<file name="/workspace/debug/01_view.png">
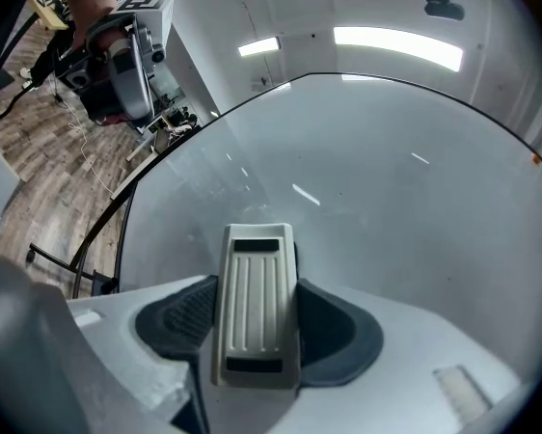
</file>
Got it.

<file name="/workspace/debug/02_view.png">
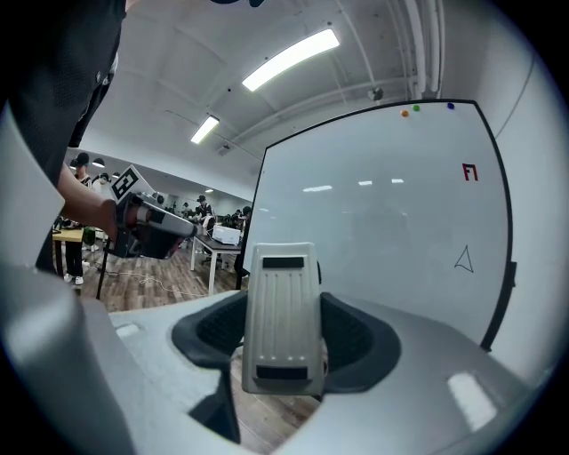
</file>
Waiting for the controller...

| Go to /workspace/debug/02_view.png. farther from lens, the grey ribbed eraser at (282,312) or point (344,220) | point (344,220) |
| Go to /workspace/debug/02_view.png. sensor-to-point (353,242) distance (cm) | 42.4 |
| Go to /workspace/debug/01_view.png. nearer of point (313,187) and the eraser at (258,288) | eraser at (258,288) |
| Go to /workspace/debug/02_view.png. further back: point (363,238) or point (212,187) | point (212,187) |
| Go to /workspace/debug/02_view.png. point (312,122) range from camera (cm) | 253.5 |
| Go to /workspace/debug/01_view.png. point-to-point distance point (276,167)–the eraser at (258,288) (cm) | 15.9 |
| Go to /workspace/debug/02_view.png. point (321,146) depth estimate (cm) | 57.9 |
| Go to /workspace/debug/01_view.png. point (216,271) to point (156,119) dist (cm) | 522.1 |
